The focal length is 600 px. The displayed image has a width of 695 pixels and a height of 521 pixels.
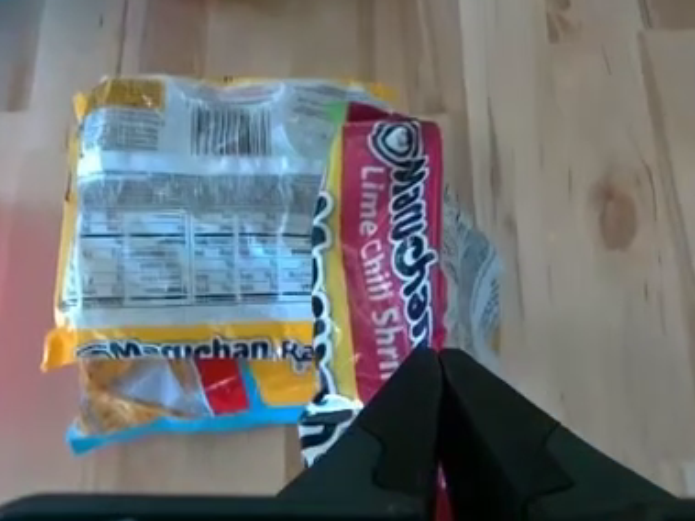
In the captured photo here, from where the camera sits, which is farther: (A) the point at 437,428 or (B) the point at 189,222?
(B) the point at 189,222

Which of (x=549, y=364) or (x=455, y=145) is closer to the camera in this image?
(x=549, y=364)

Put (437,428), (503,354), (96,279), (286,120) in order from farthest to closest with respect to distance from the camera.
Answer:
1. (503,354)
2. (286,120)
3. (96,279)
4. (437,428)

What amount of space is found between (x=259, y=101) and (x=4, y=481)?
196 mm

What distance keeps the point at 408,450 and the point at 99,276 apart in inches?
6.67

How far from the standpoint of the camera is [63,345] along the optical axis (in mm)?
211

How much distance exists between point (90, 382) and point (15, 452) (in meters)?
0.069

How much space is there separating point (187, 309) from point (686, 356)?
0.208 meters

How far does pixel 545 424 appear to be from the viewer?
7.3cm

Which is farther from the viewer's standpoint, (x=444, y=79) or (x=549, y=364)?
(x=444, y=79)

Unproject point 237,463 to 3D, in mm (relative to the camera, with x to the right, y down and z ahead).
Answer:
(-46, 86, 255)

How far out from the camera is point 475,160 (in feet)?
0.932

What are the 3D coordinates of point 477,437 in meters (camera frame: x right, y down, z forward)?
(0.017, 0.023, 0.074)

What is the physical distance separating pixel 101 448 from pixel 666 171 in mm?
286

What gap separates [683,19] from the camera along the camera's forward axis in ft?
0.967

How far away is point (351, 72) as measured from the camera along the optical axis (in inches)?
12.01

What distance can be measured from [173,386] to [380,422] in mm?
175

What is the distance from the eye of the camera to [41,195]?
30.1 cm

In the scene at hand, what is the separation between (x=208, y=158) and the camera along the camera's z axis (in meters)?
0.226

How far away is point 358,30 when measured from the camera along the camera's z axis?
1.023 ft

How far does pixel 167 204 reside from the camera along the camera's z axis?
217mm

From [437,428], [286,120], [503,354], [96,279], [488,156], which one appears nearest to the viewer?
[437,428]

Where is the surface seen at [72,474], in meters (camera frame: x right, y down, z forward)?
(-0.118, 0.092, 0.260)
